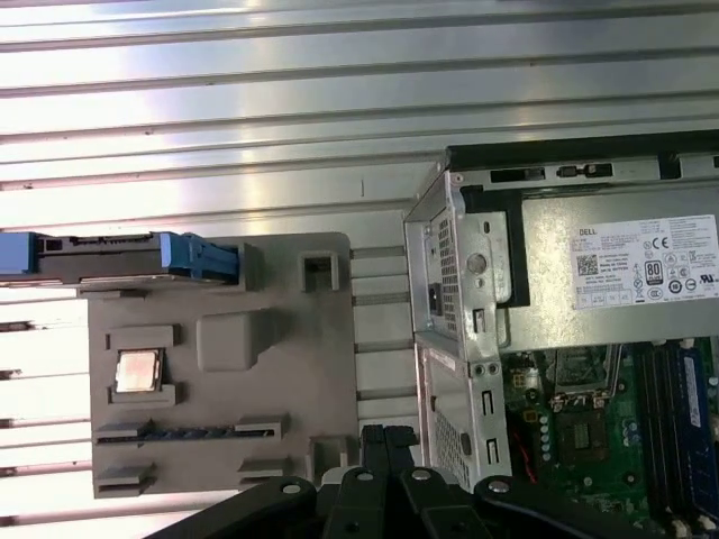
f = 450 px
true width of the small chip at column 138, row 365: 3.5 cm
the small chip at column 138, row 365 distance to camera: 35.5 cm
